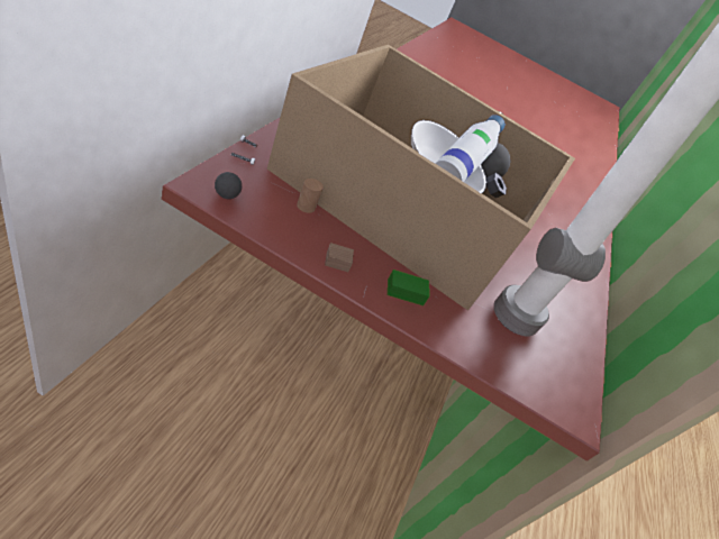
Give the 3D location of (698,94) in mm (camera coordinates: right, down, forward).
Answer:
(361, -186, 531)

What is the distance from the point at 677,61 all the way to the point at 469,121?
948 millimetres

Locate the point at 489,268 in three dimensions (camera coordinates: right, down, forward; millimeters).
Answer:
(183, -1, 702)

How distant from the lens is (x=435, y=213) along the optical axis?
0.705m

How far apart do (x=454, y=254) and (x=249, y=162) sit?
0.367m

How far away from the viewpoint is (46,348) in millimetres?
1245

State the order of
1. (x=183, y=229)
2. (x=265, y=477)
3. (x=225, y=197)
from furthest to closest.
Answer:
(x=183, y=229)
(x=265, y=477)
(x=225, y=197)

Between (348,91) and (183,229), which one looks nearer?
(348,91)

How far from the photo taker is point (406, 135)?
994 millimetres

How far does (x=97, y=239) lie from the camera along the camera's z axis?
3.899 feet

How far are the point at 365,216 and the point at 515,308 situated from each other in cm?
26.4

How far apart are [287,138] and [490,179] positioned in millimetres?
328

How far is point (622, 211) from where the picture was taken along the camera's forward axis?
0.620 m

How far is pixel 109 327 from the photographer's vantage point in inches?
58.07

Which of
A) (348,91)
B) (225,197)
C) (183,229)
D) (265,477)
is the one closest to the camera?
(225,197)

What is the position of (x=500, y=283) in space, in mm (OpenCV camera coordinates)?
(235, 23, 830)

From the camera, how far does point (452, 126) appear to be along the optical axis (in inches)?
36.89

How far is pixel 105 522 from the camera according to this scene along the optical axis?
1.201 m

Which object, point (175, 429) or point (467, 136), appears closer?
point (467, 136)

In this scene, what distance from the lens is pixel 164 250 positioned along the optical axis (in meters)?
1.525

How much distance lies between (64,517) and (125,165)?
0.842 meters

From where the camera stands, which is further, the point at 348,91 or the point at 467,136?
the point at 348,91

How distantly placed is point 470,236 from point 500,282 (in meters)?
0.175
